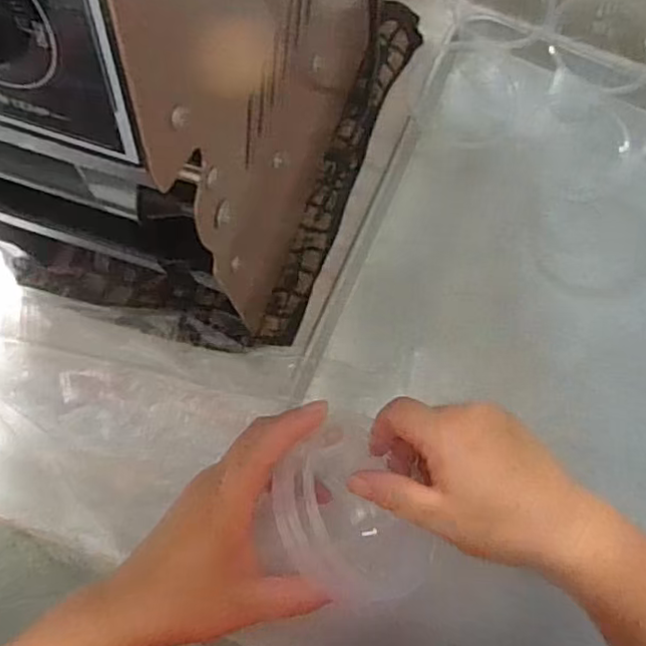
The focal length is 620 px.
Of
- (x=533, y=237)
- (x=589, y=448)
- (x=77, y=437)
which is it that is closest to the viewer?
(x=77, y=437)

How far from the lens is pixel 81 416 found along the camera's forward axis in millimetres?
435

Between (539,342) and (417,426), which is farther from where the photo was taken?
(539,342)

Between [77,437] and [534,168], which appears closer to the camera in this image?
[77,437]

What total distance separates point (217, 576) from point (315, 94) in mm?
436

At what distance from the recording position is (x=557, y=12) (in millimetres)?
509

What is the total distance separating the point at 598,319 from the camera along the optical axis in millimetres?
515

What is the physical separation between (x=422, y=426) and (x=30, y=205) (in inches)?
10.41

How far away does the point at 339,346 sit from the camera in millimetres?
534

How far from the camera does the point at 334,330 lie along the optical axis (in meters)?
0.537

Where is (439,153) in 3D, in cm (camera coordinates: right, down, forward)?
(10.9, -15.1, 55.6)

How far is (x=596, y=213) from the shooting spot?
1.773ft

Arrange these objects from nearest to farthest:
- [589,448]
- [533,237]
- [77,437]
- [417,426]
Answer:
[417,426] < [77,437] < [589,448] < [533,237]

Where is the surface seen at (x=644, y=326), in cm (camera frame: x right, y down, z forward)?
(28.3, 0.3, 51.2)

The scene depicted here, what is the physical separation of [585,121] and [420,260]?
198 millimetres

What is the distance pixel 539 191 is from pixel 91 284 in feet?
1.318

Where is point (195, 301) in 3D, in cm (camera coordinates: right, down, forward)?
(-10.4, -1.7, 54.7)

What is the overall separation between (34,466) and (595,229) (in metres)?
0.513

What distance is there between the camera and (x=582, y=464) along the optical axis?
495mm

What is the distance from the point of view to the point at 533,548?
285mm

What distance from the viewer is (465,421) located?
0.313 meters

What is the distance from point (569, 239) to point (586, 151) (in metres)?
0.081
